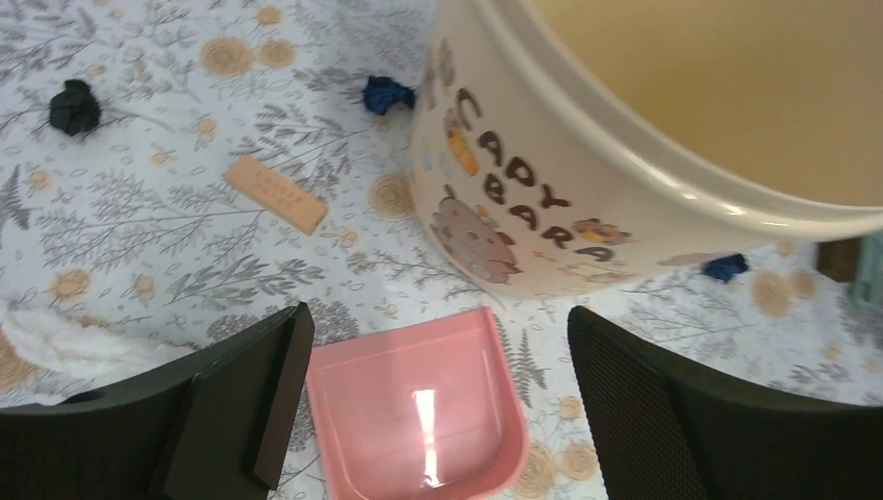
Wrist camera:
**Question:** How far does the arm still need to advance before the fingertips are even with the pink dustpan? I need it in centimetres. Tell me briefly.
**Answer:** 3.0 cm in the pointing direction.

**Question:** You're trying to reach the pink dustpan. Move left or right? Tell me briefly.
**Answer:** Hmm, left.

**Question:** How far must I translate sideways so my jaws align with the wooden block at (249, 176)? I need it in centimetres. Answer in a sentence.
**Answer:** My estimate is 14.4 cm to the left.

**Question:** If we only count the gripper's forward direction, how far is the wooden block at (249, 176) from the fingertips? I need it in centimetres. Tell me briefly.
**Answer:** Around 17.8 cm to go.

